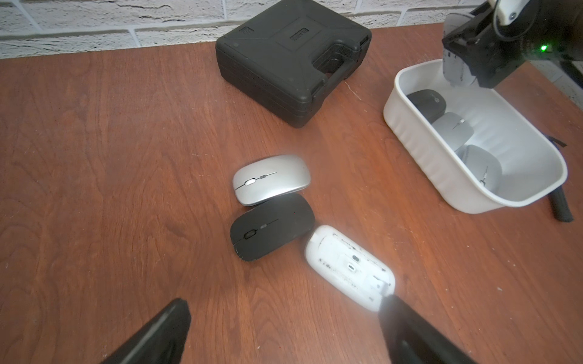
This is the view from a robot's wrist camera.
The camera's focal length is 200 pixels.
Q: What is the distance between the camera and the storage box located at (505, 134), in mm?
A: Roughly 334 millimeters.
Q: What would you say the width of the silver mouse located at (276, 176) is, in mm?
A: Roughly 54 millimeters.
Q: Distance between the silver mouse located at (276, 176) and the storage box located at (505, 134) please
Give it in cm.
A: Roughly 38.1 centimeters.
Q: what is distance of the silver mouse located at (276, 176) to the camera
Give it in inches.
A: Roughly 11.1 inches.
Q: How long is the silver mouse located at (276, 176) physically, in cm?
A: Roughly 10.7 centimeters.
